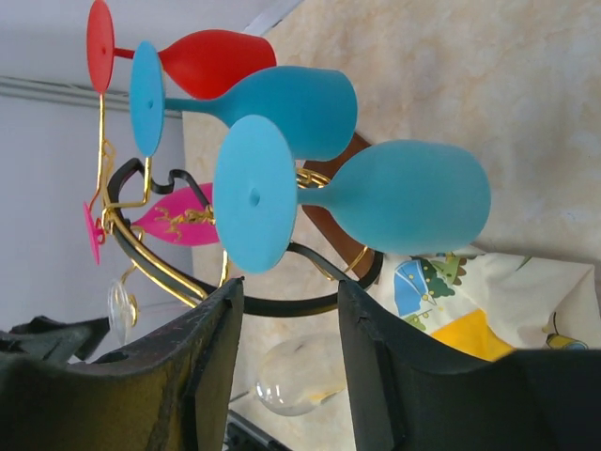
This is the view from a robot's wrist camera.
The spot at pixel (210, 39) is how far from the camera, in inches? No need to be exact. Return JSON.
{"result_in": 15}
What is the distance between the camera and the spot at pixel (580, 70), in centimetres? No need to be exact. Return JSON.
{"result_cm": 28}
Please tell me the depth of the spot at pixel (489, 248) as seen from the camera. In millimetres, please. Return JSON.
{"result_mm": 343}
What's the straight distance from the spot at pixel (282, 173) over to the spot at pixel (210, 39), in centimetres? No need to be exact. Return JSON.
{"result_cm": 29}
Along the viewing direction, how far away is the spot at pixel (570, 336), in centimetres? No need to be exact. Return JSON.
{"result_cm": 27}
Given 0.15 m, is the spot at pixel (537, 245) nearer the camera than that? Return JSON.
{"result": false}
